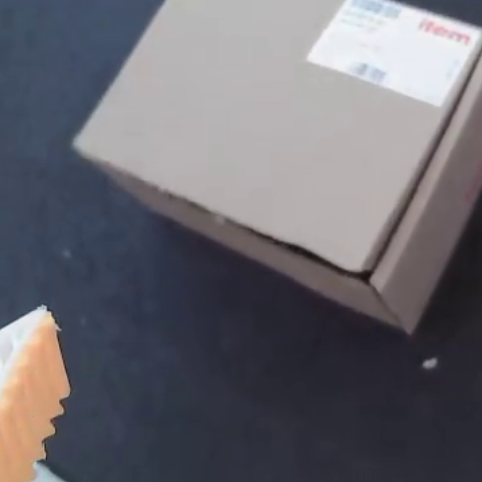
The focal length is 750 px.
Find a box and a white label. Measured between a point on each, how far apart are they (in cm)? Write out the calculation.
Box: at (314, 124), depth: about 32.0 cm
White label: at (407, 50), depth: about 32.1 cm
Difference across the image: about 5.3 cm
Depth difference = 32.1 - 32.0 = 0.1 cm
Straight-line distance = sqrt(difference across the image^2 + depth difference^2) = sqrt(5.3^2 + 0.1^2) = 5.3 cm
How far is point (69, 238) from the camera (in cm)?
44.9
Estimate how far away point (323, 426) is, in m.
0.369
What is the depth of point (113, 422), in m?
0.398
